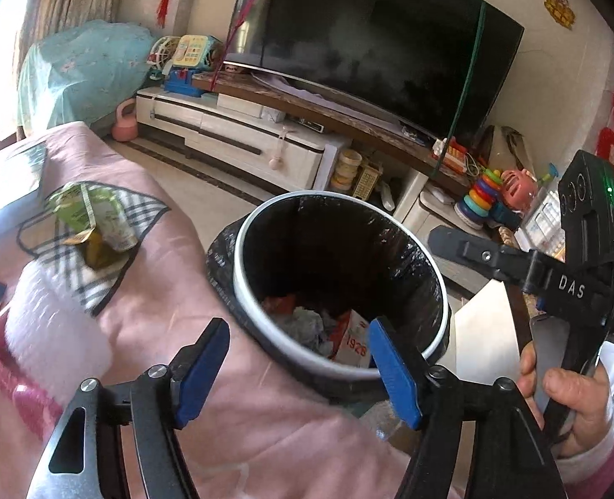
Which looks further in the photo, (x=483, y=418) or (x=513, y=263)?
(x=513, y=263)

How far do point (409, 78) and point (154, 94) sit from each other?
1.245m

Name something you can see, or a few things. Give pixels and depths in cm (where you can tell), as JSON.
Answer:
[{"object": "pink tablecloth", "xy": [184, 298], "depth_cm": 16.8}, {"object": "red-and-white carton", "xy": [353, 340], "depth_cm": 28.1}, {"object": "crumpled paper wad", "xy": [307, 325], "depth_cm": 25.7}, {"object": "white brush", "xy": [50, 340]}, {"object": "black-lined trash bin", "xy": [242, 273], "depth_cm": 17.7}, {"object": "TV stand", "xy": [259, 143], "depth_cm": 98.9}]

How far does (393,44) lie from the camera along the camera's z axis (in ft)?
2.409

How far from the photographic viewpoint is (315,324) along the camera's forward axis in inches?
10.72

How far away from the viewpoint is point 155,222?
209 mm

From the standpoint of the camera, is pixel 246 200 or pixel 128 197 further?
pixel 246 200

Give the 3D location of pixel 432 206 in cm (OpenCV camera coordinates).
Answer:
(47.0, -16.2, 87.7)

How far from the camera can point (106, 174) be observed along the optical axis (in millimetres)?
237

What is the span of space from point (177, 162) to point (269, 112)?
1.805ft

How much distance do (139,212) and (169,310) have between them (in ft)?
0.379

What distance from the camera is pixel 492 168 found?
86.2cm

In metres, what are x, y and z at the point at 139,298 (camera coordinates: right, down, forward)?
(-0.123, 0.035, 0.160)

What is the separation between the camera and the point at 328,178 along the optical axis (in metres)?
1.009

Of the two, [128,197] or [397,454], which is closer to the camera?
[397,454]

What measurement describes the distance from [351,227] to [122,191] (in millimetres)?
268

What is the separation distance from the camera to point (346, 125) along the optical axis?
0.845m

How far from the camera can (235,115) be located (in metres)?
0.976
